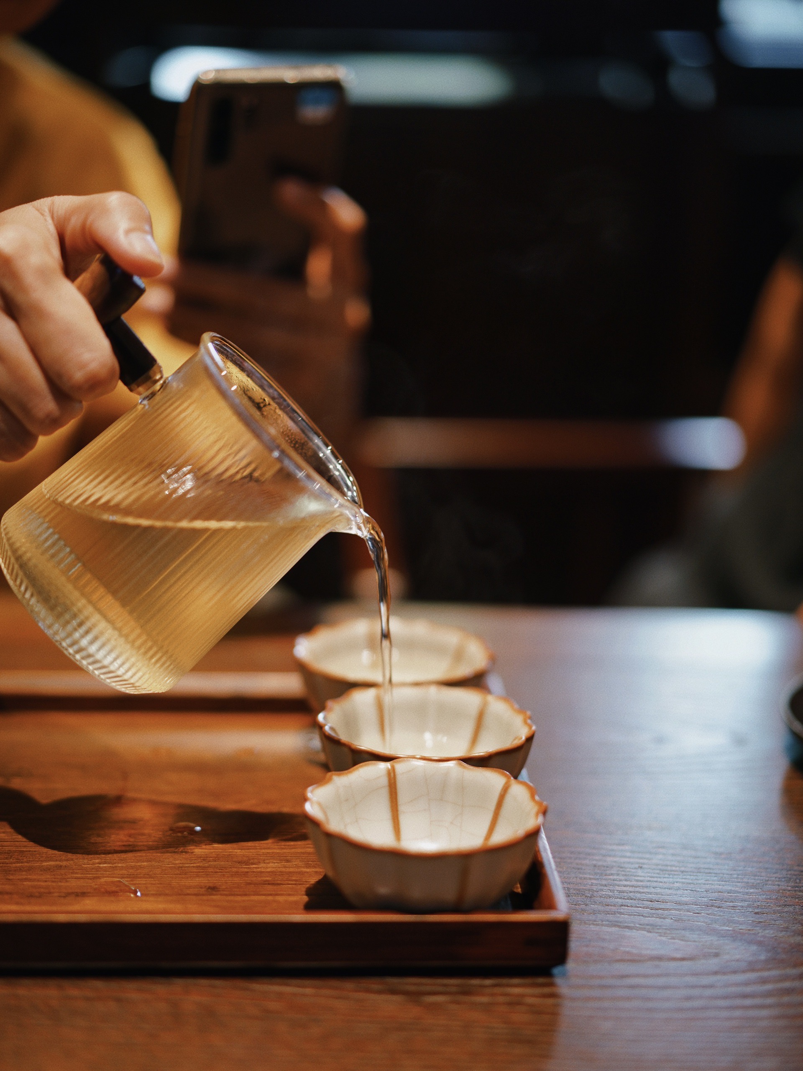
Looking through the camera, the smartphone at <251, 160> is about 70 centimetres away.
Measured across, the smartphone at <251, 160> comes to 8 centimetres.
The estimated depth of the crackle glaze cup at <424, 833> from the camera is 46 centimetres.
